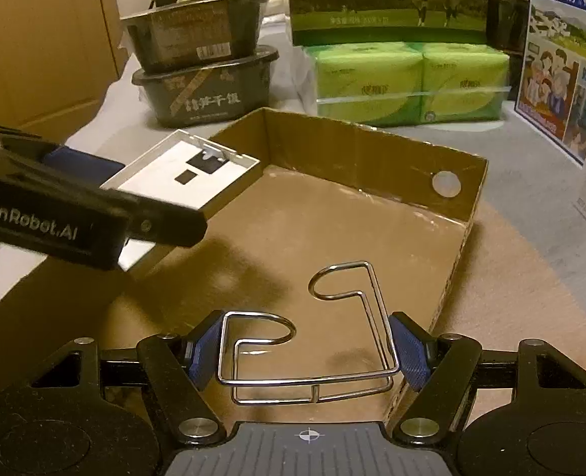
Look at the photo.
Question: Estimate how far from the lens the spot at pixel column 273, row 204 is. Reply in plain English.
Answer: About 33.1 cm.

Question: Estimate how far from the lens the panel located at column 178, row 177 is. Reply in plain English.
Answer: Maybe 21.4 cm.

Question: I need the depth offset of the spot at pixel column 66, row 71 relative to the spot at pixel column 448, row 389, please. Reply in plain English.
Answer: Something like 131.9 cm.

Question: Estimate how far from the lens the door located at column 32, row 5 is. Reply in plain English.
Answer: Roughly 112.8 cm.

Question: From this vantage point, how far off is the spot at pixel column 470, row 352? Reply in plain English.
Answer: The camera is 8.3 cm from the spot at pixel column 470, row 352.

